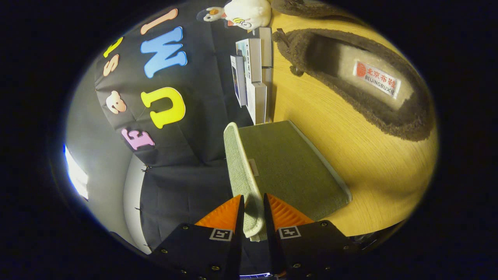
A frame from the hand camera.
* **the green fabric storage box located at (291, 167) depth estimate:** 20.2 centimetres
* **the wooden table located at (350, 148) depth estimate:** 15.6 centimetres
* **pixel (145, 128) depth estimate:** 75.6 centimetres
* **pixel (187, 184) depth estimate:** 91.8 centimetres
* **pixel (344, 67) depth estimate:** 10.2 centimetres
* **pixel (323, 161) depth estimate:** 21.0 centimetres
